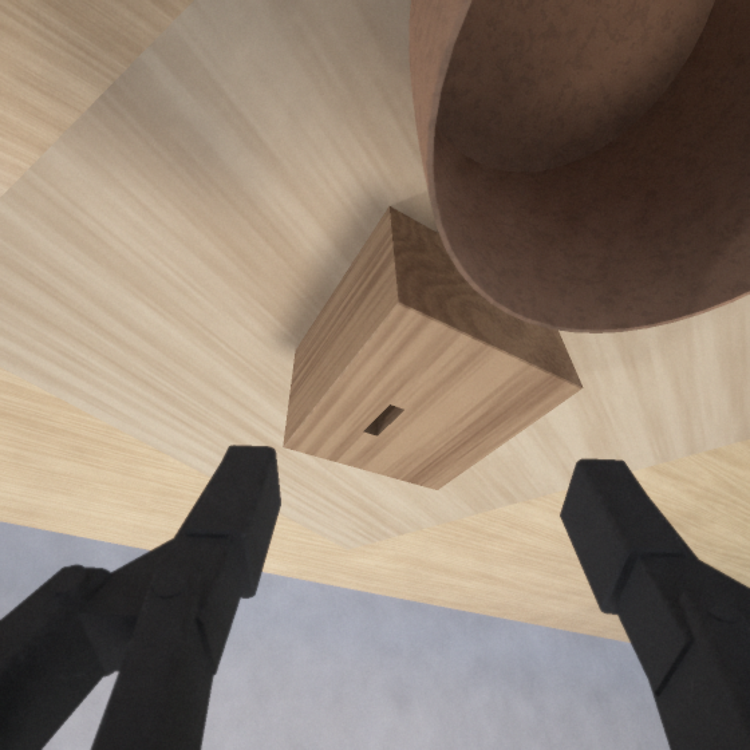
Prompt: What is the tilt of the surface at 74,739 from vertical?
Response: About 0 degrees.

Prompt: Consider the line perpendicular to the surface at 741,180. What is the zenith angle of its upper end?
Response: About 89 degrees.

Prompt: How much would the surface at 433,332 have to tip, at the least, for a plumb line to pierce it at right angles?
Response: About 0 degrees.

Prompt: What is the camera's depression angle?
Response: About 42 degrees.

